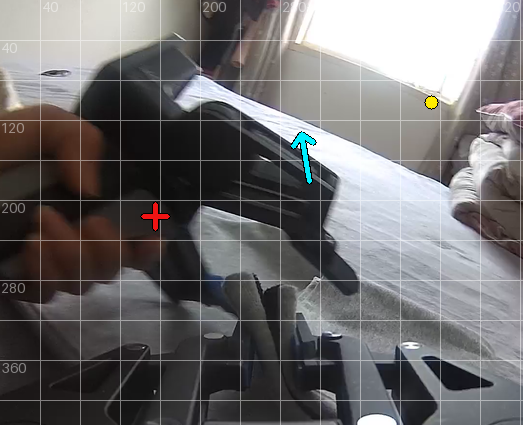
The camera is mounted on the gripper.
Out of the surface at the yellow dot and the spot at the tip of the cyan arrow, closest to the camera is the spot at the tip of the cyan arrow.
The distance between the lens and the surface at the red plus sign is 18.9 cm.
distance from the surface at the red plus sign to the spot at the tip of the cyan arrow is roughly 120.4 cm
